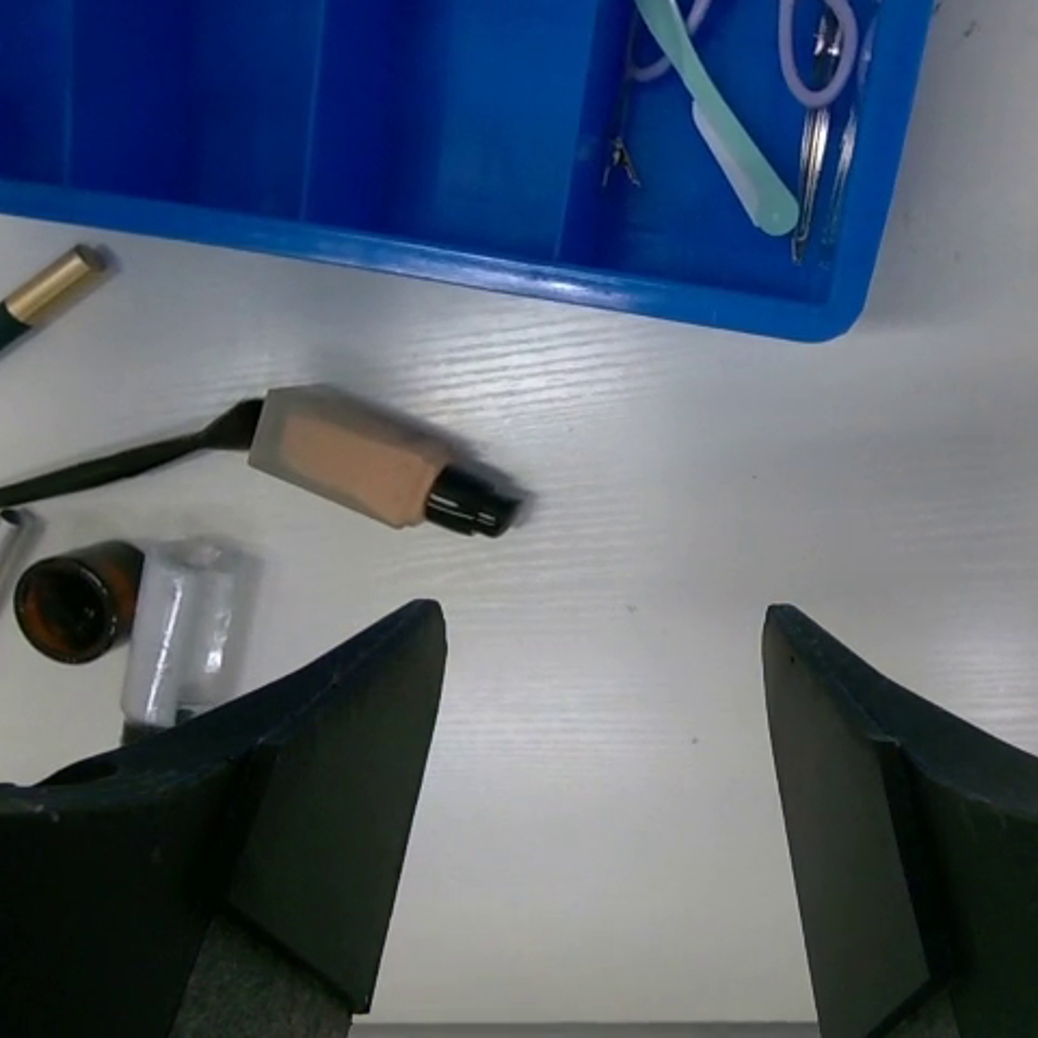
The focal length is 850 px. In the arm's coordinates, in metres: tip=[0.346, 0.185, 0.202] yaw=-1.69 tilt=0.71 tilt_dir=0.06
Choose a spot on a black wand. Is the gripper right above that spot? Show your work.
Black wand: at (98, 463)
Going straight down, the gripper lands at: (691, 482)
Gap right in the image ≈ -0.245 m
Gap up in the image ≈ 0.004 m
Image right, in the arm's axes = (cos(yaw), sin(yaw)) = (cos(-1.69), sin(-1.69)) = (-0.119, -0.993)
Image up, in the arm's axes = (-sin(yaw), cos(yaw)) = (0.993, -0.119)
Move = gap right · image right + gap up · image up = -0.245 · (-0.119, -0.993) + 0.004 · (0.993, -0.119) = (0.033, 0.243) m
New position = tip + move = (0.346, 0.185) + (0.033, 0.243) = (0.379, 0.428) m
Distance to move = √(0.033² + 0.243²) = 0.245 m
Lined up (within 0.02 m)? 0.245 ≥ 0.02, so no
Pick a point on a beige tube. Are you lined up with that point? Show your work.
Beige tube: at (366, 459)
Going straight down, the gripper lands at: (691, 482)
Gap right in the image ≈ -0.117 m
Gap up in the image ≈ 0.010 m
Image right, in the arm's axes = (cos(yaw), sin(yaw)) = (cos(-1.69), sin(-1.69)) = (-0.119, -0.993)
Image up, in the arm's axes = (-sin(yaw), cos(yaw)) = (0.993, -0.119)
Move = gap right · image right + gap up · image up = -0.117 · (-0.119, -0.993) + 0.010 · (0.993, -0.119) = (0.024, 0.115) m
New position = tip + move = (0.346, 0.185) + (0.024, 0.115) = (0.370, 0.300) m
Distance to move = √(0.024² + 0.115²) = 0.117 m
Lined up (within 0.02 m)? 0.117 ≥ 0.02, so no
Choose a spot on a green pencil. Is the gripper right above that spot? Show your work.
Green pencil: at (9, 314)
Going straight down, the gripper lands at: (691, 482)
Gap right in the image ≈ -0.273 m
Gap up in the image ≈ 0.064 m
Image right, in the arm's axes = (cos(yaw), sin(yaw)) = (cos(-1.69), sin(-1.69)) = (-0.119, -0.993)
Image up, in the arm's axes = (-sin(yaw), cos(yaw)) = (0.993, -0.119)
Move = gap right · image right + gap up · image up = -0.273 · (-0.119, -0.993) + 0.064 · (0.993, -0.119) = (0.096, 0.263) m
New position = tip + move = (0.346, 0.185) + (0.096, 0.263) = (0.442, 0.448) m
Distance to move = √(0.096² + 0.263²) = 0.280 m
Lined up (within 0.02 m)? 0.280 ≥ 0.02, so no
